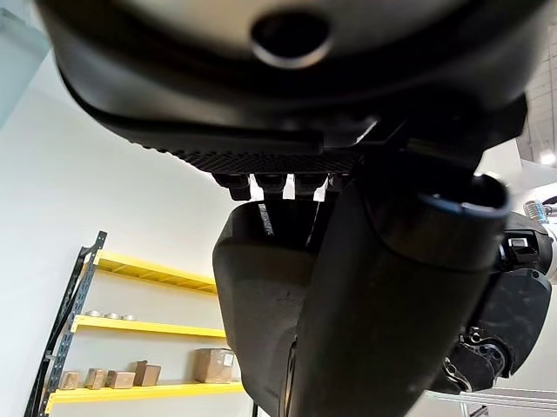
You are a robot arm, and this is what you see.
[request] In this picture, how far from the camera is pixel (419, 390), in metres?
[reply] 0.072 m
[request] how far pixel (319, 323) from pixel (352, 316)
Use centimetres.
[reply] 1.2 cm
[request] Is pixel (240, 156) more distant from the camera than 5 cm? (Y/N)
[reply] Y
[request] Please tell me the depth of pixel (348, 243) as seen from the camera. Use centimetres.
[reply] 6.2 cm
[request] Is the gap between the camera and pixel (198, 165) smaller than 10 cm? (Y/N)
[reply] Y
